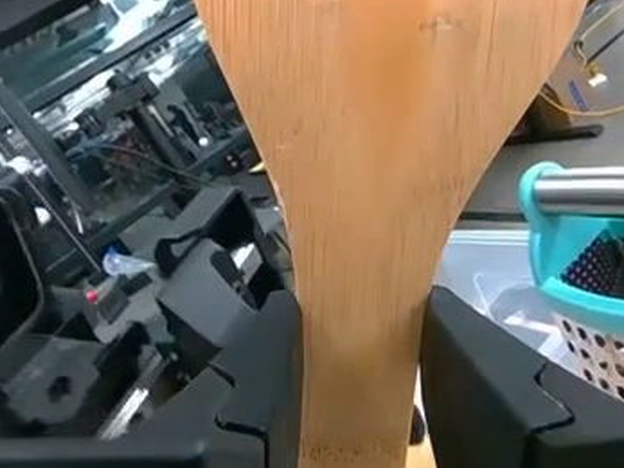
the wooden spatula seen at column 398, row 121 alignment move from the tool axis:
0.003 meters right and 0.037 meters up
